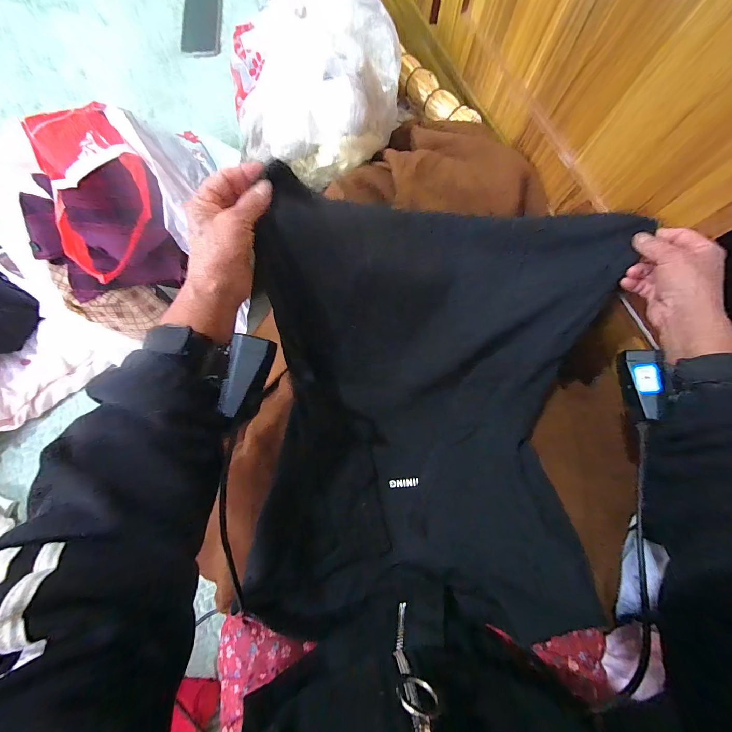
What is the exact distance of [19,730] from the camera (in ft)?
0.437

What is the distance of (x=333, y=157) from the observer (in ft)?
1.492

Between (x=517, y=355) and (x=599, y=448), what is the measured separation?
0.144 metres

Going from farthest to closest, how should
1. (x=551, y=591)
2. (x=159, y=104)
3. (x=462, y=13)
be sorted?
(x=159, y=104)
(x=462, y=13)
(x=551, y=591)

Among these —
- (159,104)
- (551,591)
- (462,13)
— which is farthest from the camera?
(159,104)

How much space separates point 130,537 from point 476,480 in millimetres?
341

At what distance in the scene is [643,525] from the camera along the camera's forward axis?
28.8 cm

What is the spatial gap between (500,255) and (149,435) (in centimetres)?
41.8

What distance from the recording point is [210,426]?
24.4cm

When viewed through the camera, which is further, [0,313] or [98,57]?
[98,57]

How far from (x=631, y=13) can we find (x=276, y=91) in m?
0.396

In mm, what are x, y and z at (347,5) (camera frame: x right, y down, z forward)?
(-25, -488, 436)

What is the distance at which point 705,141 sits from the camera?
314mm

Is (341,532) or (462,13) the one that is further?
(462,13)

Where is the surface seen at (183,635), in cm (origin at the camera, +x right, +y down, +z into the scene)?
(-12.1, 17.9, 21.3)

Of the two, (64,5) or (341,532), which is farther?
(64,5)

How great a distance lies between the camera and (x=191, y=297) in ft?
0.837

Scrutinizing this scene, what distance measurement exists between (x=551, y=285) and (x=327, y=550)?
40.1cm

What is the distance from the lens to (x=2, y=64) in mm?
637

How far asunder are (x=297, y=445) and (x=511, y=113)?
581 millimetres

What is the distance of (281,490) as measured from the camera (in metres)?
0.343

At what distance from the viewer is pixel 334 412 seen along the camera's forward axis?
379mm

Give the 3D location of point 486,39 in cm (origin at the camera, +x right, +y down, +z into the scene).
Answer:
(18.1, -49.3, 48.5)
